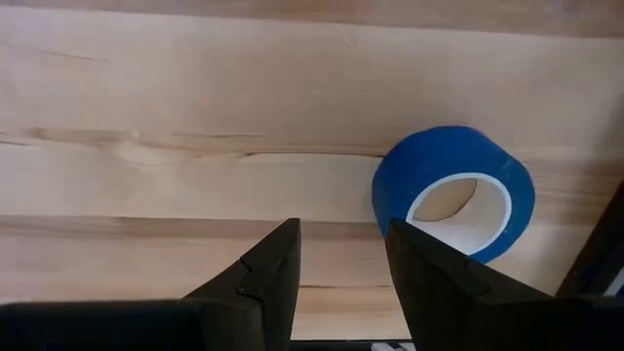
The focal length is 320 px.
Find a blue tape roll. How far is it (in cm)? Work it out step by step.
Location: (445, 154)
Endpoints: (378, 169), (532, 210)
Span in pixels = √((532 − 378)² + (210 − 169)²) = 159 px
True span ≈ 6.5 cm
Depth = focal length × true span / span in pixels = 320 × 6.5 / 159 = 13.1 cm
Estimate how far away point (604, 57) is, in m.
0.121
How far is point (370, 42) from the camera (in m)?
0.117
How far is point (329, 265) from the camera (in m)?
0.176
